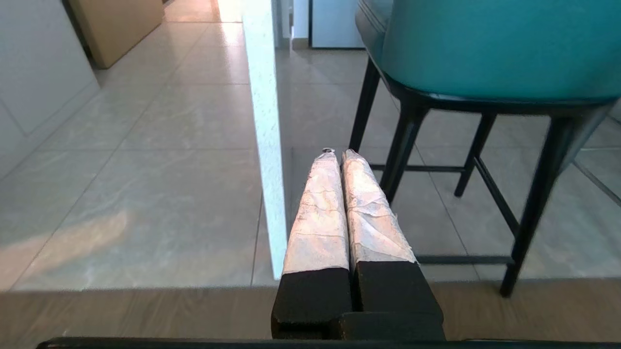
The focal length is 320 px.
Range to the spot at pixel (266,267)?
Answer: 85 centimetres, roughly.
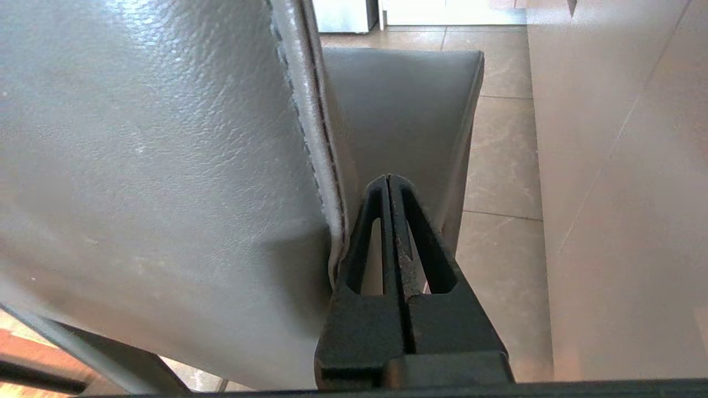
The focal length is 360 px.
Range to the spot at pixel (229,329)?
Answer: 15 centimetres, roughly.
